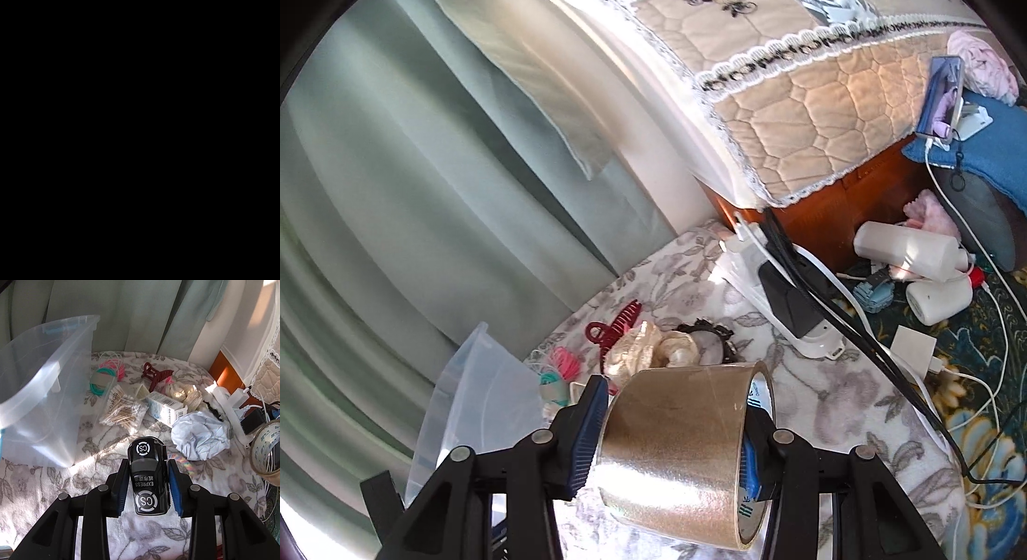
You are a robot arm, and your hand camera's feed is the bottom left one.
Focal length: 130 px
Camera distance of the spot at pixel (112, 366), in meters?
0.330 meters
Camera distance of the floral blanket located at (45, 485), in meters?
0.169 meters
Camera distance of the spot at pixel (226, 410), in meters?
0.318 meters
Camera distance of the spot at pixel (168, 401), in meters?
0.235 meters
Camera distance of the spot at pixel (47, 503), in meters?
0.153 meters
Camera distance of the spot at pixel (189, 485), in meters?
0.075 meters
